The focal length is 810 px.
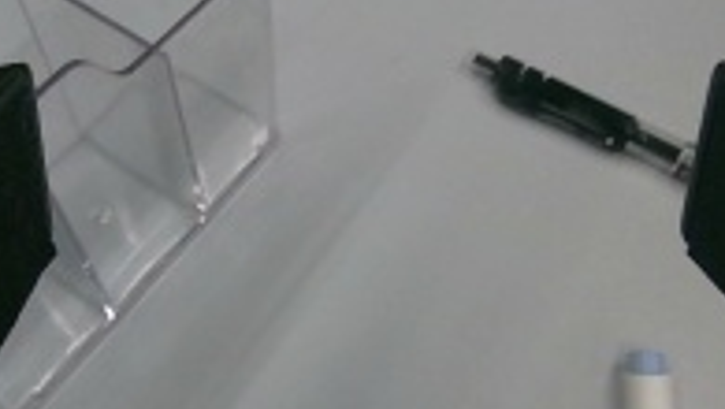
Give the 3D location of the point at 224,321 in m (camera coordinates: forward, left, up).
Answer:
(0.242, 0.041, -0.035)

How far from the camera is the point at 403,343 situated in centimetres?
24.0

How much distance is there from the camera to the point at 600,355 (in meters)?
0.24

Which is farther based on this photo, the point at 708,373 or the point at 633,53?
the point at 633,53

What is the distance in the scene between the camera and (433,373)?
0.24 meters

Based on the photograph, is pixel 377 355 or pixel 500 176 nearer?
pixel 377 355

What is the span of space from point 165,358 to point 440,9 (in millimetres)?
165

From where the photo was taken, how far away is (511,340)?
0.24 meters

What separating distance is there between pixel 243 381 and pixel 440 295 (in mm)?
64

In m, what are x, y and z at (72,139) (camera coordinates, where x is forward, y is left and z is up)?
(0.179, 0.066, 0.015)

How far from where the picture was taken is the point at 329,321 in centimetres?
24.3

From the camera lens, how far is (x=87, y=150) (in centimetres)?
18.6

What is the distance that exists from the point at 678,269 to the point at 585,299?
0.03m

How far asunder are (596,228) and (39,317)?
17.4cm

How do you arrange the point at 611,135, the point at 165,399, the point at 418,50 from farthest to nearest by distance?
the point at 418,50, the point at 611,135, the point at 165,399

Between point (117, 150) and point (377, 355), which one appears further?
point (377, 355)

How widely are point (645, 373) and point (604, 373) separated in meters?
0.01

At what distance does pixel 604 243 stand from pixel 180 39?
14.7cm

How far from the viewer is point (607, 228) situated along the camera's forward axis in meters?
0.26

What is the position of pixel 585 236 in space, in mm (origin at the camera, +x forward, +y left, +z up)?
(260, -70, -10)

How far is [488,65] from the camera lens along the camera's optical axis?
28.4 cm

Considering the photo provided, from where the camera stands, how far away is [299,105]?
0.929ft

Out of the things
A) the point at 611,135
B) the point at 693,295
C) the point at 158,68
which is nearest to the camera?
the point at 158,68
